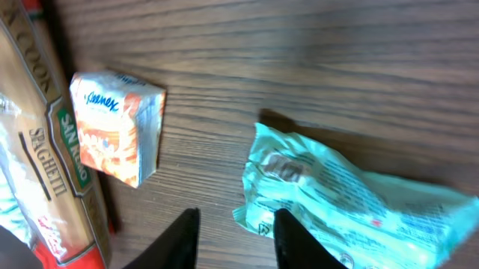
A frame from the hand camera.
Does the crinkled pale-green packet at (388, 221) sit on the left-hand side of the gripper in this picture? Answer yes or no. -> no
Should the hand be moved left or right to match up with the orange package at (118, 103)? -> left
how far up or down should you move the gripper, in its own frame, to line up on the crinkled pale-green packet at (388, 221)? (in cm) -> 2.5 down
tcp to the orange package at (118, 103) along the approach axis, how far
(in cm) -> 6.7
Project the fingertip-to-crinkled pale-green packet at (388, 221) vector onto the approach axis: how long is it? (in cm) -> 2.6
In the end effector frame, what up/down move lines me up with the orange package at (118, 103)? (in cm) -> 2.7 up
